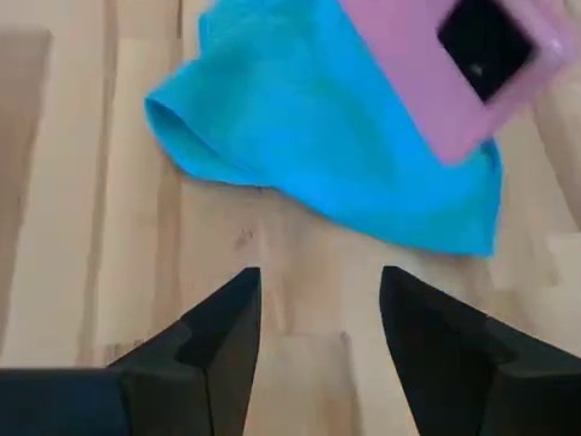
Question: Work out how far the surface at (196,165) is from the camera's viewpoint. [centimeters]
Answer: Approximately 23.2 centimeters.

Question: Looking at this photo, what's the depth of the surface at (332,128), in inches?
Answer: Approximately 9.7 inches.

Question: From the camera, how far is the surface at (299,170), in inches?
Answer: Approximately 9.2 inches.

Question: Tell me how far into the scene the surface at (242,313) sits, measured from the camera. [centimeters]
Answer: Approximately 7.5 centimeters.

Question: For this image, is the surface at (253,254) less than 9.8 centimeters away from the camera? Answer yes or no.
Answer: No.

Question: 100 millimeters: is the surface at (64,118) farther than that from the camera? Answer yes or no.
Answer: Yes.

